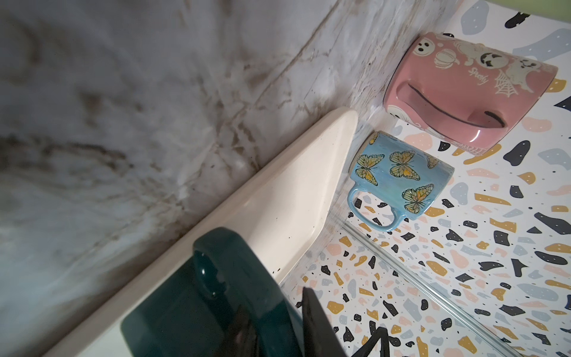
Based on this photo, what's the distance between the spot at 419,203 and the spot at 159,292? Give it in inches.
~11.7 inches
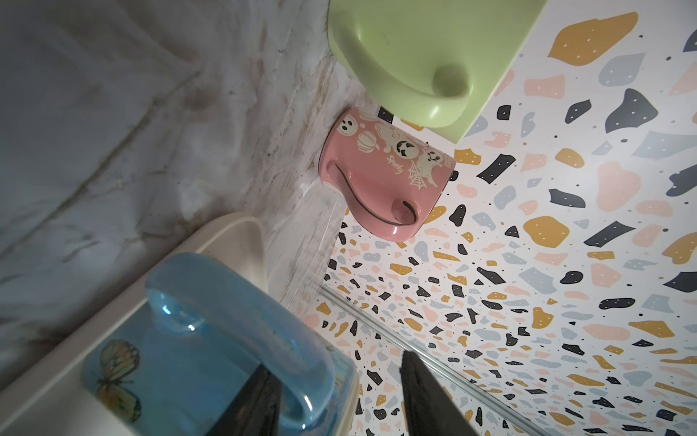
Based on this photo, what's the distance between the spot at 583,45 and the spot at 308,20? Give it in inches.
~12.3 inches
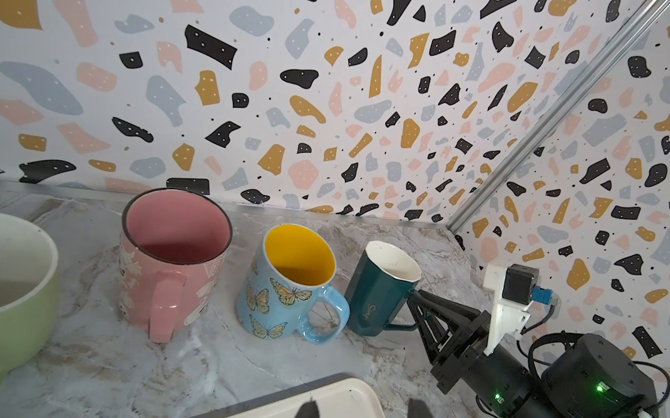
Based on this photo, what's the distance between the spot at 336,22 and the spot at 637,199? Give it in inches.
~25.2 inches
